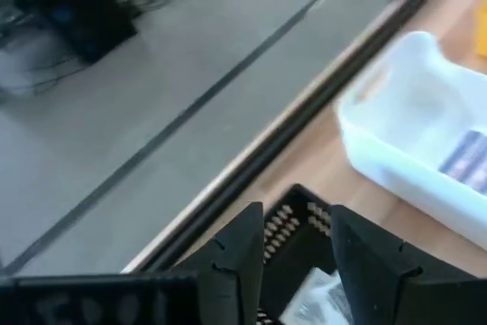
### to point at the white packet @ <316, 293> how must the gripper move in left right and up down
Measure in inches. Answer in JSON. Use signs: + is right and up.
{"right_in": 1.0, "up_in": -5.3}

### How far do the fingertips need to slide left or right to match up with the blue-striped packet @ <483, 162> (inches)? Answer in JSON. Positive means right.
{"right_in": 7.6}

